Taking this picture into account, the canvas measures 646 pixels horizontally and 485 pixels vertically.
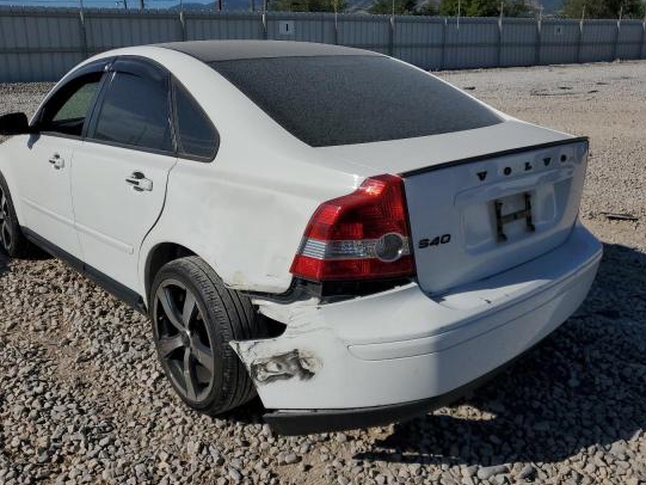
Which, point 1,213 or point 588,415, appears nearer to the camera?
point 588,415

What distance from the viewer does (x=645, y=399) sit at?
2.96m

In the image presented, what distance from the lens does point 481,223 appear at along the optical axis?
2393 millimetres

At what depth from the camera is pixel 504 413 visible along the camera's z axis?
2.85 m

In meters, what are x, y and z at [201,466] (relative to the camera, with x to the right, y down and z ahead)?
(-0.48, 0.88, 2.52)

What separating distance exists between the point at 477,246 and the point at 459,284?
17 centimetres

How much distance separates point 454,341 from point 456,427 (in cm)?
78

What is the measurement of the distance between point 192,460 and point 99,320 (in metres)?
1.49

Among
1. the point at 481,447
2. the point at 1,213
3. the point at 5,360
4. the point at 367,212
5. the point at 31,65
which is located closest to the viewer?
the point at 367,212

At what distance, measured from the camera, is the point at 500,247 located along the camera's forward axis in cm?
248

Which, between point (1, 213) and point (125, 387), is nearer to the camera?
point (125, 387)

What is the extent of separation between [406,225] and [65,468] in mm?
1649

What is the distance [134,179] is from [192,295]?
2.25ft

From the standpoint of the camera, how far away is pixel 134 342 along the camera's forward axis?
137 inches

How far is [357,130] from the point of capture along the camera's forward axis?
256 cm

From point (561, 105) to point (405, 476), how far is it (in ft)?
45.6

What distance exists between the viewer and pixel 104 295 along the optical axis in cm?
409

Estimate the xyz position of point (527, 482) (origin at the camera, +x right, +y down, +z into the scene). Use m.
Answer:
(0.77, 0.91, 2.46)

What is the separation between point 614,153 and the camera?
28.1 feet

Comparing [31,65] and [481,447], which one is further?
[31,65]

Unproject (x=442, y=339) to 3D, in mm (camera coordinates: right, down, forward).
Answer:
(392, 319, 2109)

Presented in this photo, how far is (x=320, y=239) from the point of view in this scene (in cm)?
213

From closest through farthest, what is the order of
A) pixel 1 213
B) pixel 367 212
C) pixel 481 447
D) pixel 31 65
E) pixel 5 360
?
pixel 367 212, pixel 481 447, pixel 5 360, pixel 1 213, pixel 31 65
